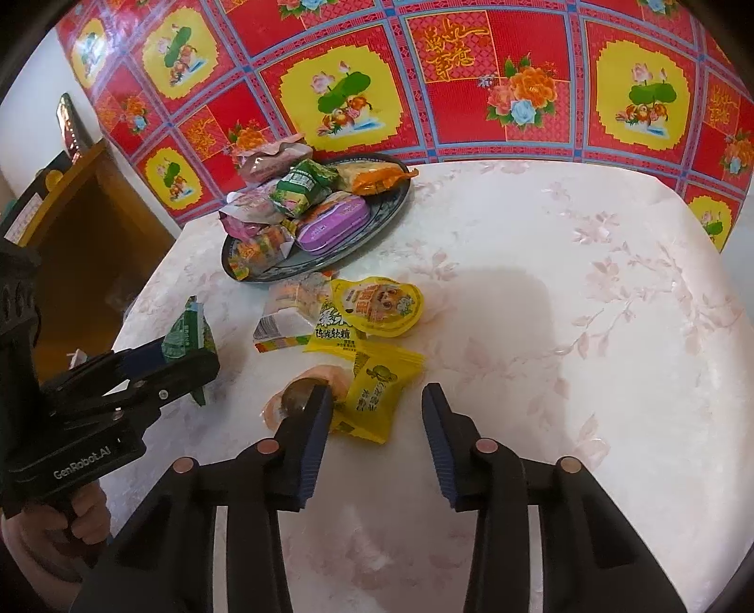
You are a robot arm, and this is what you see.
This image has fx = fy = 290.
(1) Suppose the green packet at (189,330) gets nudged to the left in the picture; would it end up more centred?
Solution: no
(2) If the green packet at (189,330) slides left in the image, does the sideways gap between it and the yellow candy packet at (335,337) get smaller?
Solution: no
